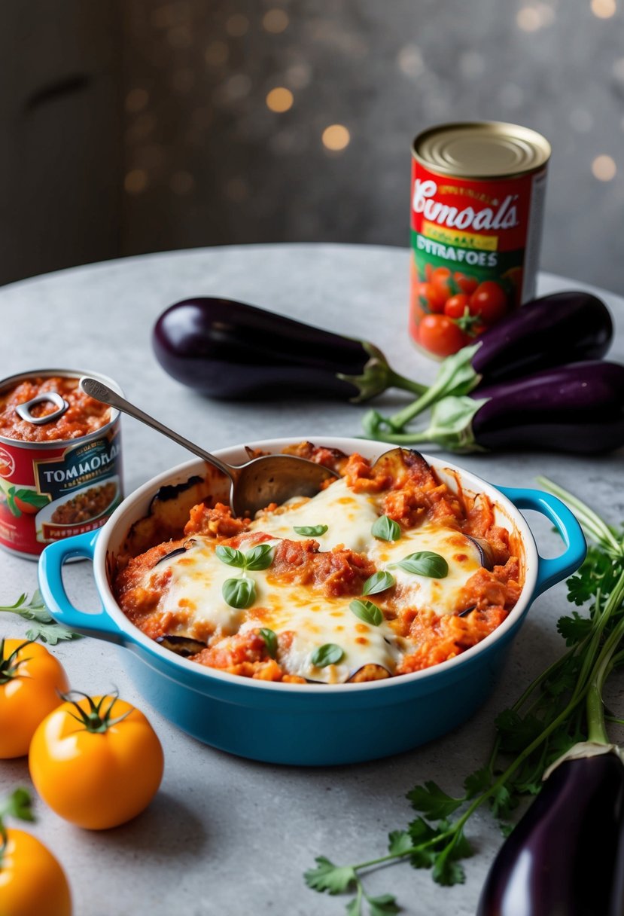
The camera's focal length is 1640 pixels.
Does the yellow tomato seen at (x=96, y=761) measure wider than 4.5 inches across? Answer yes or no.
no
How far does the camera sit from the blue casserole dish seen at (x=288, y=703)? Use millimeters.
approximately 756 millimeters
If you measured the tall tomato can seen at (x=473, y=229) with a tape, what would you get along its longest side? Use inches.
approximately 6.2 inches
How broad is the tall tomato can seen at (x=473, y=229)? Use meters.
approximately 0.087 meters
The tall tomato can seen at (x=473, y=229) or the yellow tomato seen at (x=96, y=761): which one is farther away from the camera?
the tall tomato can
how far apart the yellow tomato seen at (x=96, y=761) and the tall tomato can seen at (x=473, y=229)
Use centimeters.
approximately 48.4 centimeters
